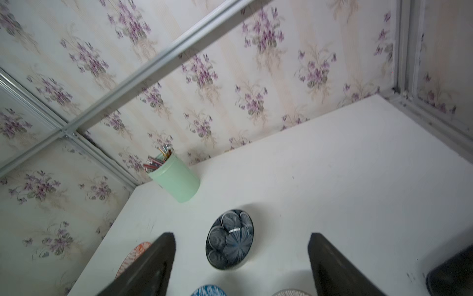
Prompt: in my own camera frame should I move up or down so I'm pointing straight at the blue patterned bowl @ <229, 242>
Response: down

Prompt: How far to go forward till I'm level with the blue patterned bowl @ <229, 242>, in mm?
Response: 190 mm

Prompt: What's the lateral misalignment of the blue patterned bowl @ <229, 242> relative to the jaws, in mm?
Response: 21 mm to the left

